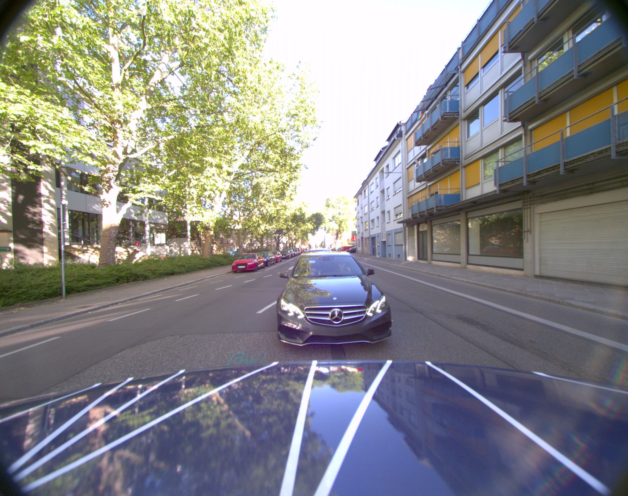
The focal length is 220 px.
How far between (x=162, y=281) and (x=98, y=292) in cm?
350

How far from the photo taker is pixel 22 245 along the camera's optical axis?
41.1ft

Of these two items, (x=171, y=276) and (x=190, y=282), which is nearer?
(x=190, y=282)

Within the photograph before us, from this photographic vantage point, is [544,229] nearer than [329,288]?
No

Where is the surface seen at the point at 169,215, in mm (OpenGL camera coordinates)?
(-23014, 5591, -34897)

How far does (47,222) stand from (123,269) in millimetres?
8828

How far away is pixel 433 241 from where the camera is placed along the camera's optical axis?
16.7 meters

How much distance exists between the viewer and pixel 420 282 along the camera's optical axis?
33.7 ft

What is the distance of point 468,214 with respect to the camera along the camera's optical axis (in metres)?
12.8

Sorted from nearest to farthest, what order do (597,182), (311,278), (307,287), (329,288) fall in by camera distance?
(329,288)
(307,287)
(311,278)
(597,182)

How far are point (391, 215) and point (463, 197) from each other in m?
12.5

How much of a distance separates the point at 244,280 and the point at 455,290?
10249mm

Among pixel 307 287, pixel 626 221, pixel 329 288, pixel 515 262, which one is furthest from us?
pixel 515 262

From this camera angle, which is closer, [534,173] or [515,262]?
[534,173]

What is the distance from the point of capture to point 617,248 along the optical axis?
644 cm

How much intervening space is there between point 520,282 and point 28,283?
17.6 m

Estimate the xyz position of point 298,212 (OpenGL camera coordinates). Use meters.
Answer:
(-3.42, 7.62, -43.96)

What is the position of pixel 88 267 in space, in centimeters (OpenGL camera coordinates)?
(-1030, -77, -1000)

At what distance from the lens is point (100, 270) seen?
965cm

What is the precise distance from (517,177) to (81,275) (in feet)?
55.4

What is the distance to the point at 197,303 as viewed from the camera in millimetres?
7309

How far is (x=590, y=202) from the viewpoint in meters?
7.05

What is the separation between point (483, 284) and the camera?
29.7 ft
